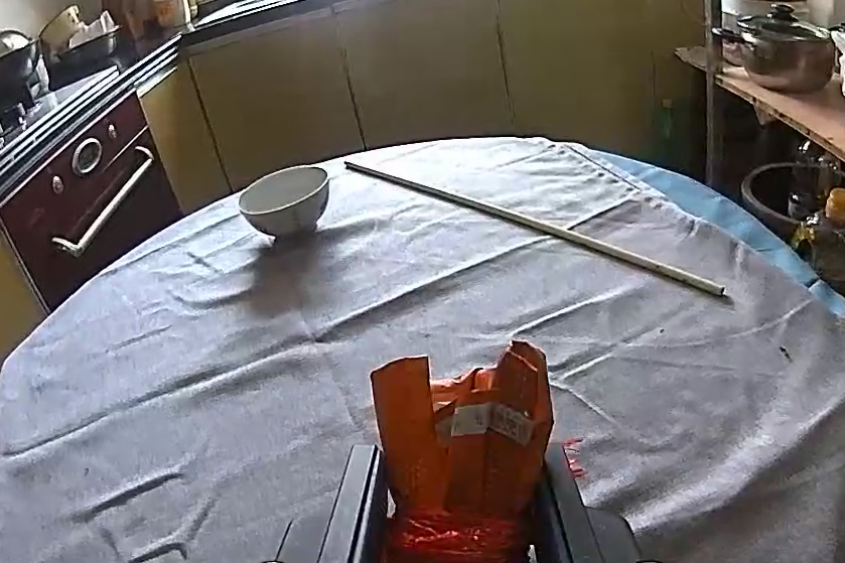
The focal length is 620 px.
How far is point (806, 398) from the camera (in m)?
0.38
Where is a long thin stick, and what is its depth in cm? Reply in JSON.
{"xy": [533, 223], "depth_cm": 64.1}
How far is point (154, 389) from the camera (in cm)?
52.8
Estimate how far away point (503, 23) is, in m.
1.52
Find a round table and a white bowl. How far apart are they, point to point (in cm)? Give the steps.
Round table: pixel (300, 378), depth: about 50.9 cm
White bowl: pixel (285, 201), depth: about 72.2 cm
Difference across the image: about 19.9 cm
Depth difference = 72.2 - 50.9 = 21.3 cm
Total distance = sqrt(difference across the image^2 + depth difference^2) = sqrt(19.9^2 + 21.3^2) = 29.1 cm
